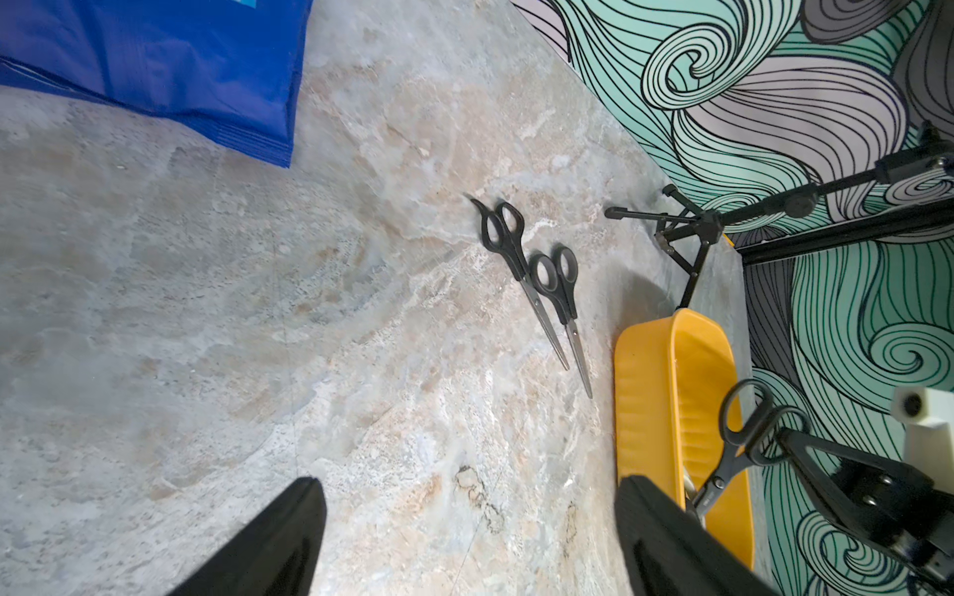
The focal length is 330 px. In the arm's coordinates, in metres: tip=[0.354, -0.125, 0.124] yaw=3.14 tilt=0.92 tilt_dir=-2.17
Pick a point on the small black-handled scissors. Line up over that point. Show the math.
Small black-handled scissors: pixel (753, 437)
Spot straight below the gripper: (347, 445)
Gap right in the picture ~ 0.351 m
Gap up in the picture ~ -0.012 m, ignoring height (the point only appears above the landing spot because of the viewpoint)
Picture right, in the arm's axes = (cos(yaw), sin(yaw)) = (cos(3.14), sin(3.14)) = (-1.000, 0.002)
Picture up, in the arm's axes = (-sin(yaw), cos(yaw)) = (-0.002, -1.000)
Move = gap right * picture right + gap up * picture up = 0.351 * (-1.000, 0.002) + (-0.012) * (-0.002, -1.000) = (-0.351, 0.013) m
Target = tip + move = (0.354, -0.125) + (-0.351, 0.013) = (0.003, -0.112) m
Distance to move = sqrt((-0.351)**2 + 0.013**2) = 0.351 m
Lined up already (within 0.02 m)? 0.351 >= 0.02, so no
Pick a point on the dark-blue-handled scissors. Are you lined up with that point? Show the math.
Dark-blue-handled scissors: pixel (508, 245)
Spot straight below the gripper: (347, 445)
Gap right in the picture ~ 0.116 m
Gap up in the picture ~ 0.137 m
Picture right, in the arm's axes = (cos(yaw), sin(yaw)) = (cos(3.14), sin(3.14)) = (-1.000, 0.002)
Picture up, in the arm's axes = (-sin(yaw), cos(yaw)) = (-0.002, -1.000)
Move = gap right * picture right + gap up * picture up = 0.116 * (-1.000, 0.002) + 0.137 * (-0.002, -1.000) = (-0.116, -0.137) m
Target = tip + move = (0.354, -0.125) + (-0.116, -0.137) = (0.238, -0.262) m
Distance to move = sqrt((-0.116)**2 + (-0.137)**2) = 0.180 m
Lined up (within 0.02 m)? 0.180 >= 0.02, so no
